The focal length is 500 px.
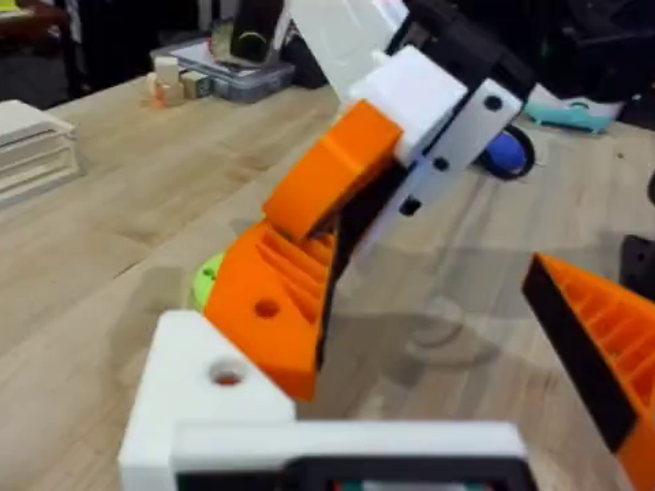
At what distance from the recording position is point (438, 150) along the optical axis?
0.232m

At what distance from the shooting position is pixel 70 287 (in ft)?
1.271

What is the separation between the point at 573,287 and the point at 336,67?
178 mm

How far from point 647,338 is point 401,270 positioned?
1.077 feet

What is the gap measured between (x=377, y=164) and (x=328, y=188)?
0.025 m

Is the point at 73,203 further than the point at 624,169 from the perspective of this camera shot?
No

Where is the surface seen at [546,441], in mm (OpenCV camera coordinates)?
(144, 129, 337)

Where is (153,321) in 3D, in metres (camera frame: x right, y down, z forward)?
(-0.133, 0.058, 0.372)

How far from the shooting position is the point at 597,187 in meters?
0.650

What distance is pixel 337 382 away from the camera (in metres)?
0.350

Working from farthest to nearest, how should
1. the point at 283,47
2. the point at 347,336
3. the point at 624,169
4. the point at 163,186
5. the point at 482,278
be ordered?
the point at 283,47, the point at 624,169, the point at 163,186, the point at 482,278, the point at 347,336

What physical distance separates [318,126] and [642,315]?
599mm

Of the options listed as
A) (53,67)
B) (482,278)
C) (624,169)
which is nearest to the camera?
(482,278)

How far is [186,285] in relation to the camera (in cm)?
40.7

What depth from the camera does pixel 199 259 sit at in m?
0.436

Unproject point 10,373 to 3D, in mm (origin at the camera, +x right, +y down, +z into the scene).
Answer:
(-212, 85, 318)

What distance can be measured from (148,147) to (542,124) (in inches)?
23.54

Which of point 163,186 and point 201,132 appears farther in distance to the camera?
point 201,132

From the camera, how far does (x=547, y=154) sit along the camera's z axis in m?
0.711

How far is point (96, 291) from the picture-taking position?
1.274ft

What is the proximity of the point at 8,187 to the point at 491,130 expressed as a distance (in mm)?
453

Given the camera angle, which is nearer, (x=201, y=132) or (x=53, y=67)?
(x=201, y=132)

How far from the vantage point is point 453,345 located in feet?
1.295
